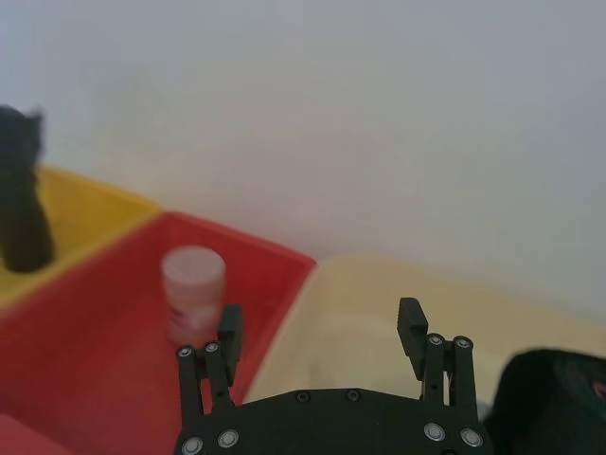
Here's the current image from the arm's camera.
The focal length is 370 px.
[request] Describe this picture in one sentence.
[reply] A black two-fingered gripper is in front of yellow, red and cream bins holding a few blurry objects, with a pale wall behind.
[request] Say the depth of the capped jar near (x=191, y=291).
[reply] Roughly 25.7 cm.
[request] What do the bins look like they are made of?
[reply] Plastic
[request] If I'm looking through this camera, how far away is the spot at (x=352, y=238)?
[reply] Roughly 37.3 cm.
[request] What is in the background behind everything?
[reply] A plain, pale wall
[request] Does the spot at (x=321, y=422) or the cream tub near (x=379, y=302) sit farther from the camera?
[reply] The cream tub near (x=379, y=302).
